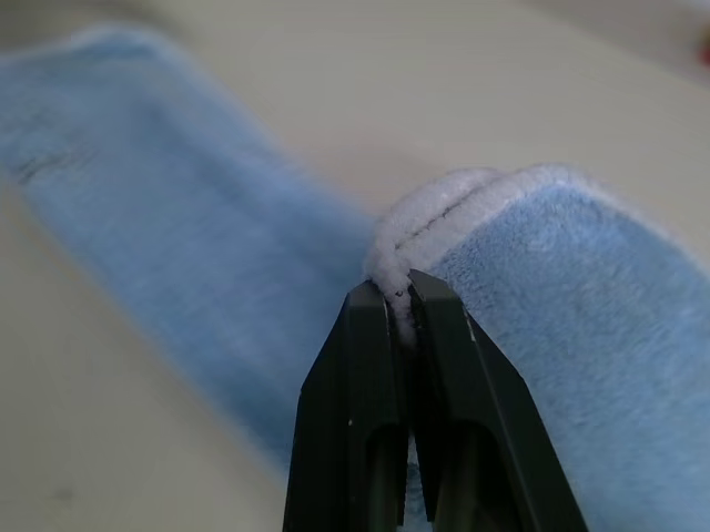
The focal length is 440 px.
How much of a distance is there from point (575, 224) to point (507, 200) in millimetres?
22

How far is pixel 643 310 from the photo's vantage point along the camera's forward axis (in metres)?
0.109

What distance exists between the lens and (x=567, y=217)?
0.112m

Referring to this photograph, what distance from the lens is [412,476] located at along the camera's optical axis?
69mm

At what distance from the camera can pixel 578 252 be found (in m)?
0.113

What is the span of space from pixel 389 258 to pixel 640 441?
70mm

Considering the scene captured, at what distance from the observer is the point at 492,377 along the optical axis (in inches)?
2.56

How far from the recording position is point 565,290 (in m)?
0.109

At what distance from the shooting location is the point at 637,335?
0.347 feet

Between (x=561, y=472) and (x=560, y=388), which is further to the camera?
(x=560, y=388)

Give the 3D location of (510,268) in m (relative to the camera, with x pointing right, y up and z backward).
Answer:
(0.040, -0.001, -0.108)

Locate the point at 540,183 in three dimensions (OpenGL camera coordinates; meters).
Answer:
(0.048, 0.021, -0.109)

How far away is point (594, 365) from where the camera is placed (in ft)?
0.334

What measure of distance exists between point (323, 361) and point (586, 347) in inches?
2.73

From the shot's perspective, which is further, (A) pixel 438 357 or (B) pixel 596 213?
(B) pixel 596 213

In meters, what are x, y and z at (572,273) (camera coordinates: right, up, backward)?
(0.057, -0.002, -0.111)

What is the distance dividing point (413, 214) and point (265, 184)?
11.4 centimetres

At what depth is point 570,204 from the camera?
112 millimetres

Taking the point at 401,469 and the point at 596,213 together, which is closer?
the point at 401,469

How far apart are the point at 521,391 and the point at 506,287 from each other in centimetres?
4.7
